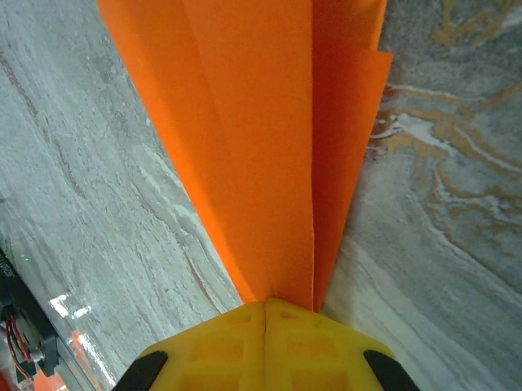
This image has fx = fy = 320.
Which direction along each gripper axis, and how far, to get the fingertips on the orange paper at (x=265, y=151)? left 0cm, up 5cm, forward 0cm
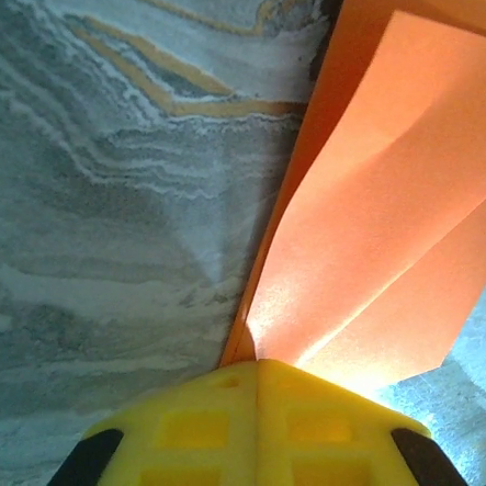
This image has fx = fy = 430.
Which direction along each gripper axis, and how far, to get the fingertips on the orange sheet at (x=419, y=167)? right 3cm, up 5cm, forward 1cm
